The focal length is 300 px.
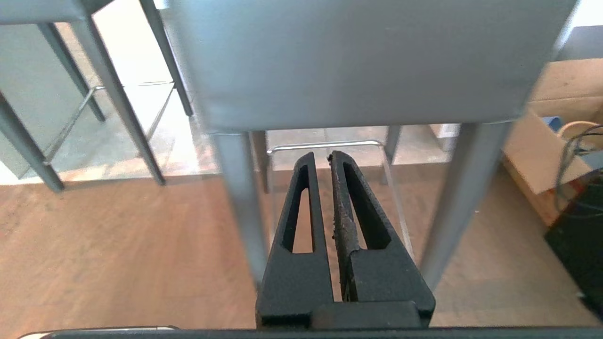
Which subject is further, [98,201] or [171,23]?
[98,201]

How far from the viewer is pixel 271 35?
0.858 ft

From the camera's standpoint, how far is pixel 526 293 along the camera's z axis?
70.8 centimetres

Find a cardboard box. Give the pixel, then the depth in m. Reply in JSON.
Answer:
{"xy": [547, 141], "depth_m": 0.771}

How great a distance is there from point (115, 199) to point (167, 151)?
24.9 cm

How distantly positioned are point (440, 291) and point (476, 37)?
2.065 feet

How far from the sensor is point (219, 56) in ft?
0.894

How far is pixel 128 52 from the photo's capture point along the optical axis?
1.799 metres

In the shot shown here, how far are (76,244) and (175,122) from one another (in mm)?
592

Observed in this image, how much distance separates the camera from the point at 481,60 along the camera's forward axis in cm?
28.7

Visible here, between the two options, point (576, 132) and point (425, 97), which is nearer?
point (425, 97)

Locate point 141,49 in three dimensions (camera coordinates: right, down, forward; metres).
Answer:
(-0.963, -0.738, 1.817)

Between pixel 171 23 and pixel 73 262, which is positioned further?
pixel 73 262

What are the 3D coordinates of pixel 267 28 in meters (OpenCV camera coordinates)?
(-0.029, -0.122, 0.258)

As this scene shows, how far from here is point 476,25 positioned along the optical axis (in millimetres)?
264

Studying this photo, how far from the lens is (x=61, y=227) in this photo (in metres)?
0.890

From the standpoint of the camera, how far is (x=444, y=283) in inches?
28.91

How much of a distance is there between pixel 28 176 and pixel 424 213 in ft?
4.363
